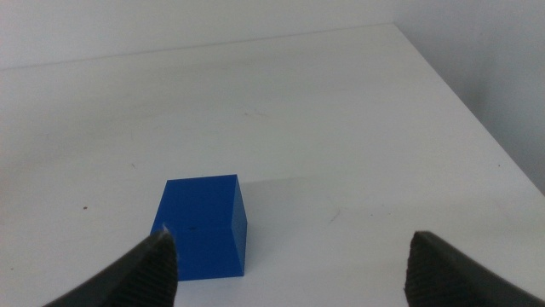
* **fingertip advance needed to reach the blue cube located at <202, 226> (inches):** 4.4
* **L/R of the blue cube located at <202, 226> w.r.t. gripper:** left
